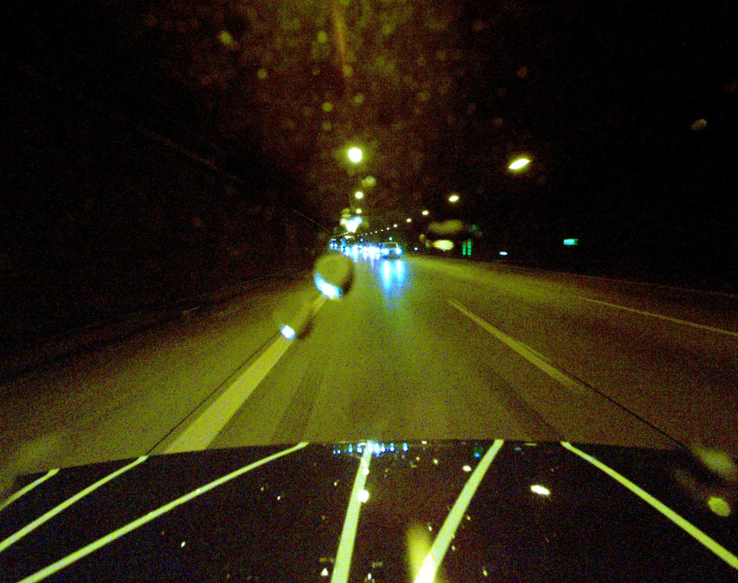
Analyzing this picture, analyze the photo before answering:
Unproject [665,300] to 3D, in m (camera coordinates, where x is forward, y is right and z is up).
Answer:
(10.08, 7.87, -0.23)

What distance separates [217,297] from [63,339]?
5871mm

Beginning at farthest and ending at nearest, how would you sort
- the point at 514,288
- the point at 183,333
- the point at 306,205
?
1. the point at 306,205
2. the point at 514,288
3. the point at 183,333

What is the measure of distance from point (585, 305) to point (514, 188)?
1351 centimetres

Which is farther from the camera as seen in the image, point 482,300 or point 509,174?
point 509,174

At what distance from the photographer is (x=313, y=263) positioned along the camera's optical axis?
34.9m

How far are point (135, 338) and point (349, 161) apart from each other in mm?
10453

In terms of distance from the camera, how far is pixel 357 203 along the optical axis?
30.2m

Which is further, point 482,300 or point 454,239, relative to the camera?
point 454,239

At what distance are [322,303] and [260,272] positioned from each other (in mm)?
7953

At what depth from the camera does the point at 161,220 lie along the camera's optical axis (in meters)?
9.31

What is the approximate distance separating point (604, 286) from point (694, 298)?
3.15m

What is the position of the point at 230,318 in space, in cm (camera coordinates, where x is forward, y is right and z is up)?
(966, -346, -66)

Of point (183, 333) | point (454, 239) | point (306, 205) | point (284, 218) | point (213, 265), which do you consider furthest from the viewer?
point (454, 239)

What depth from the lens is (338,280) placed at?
1894 cm

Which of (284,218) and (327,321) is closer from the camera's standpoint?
(327,321)

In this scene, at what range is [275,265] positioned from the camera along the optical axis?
21.3 metres

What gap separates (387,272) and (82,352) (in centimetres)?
1866

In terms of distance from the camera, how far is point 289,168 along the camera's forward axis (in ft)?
54.0

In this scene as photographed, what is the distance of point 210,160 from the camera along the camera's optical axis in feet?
39.3

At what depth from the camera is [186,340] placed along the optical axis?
745 cm

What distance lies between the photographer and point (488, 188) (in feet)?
70.5

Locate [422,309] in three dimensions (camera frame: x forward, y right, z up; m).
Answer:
(9.88, 1.38, -0.46)
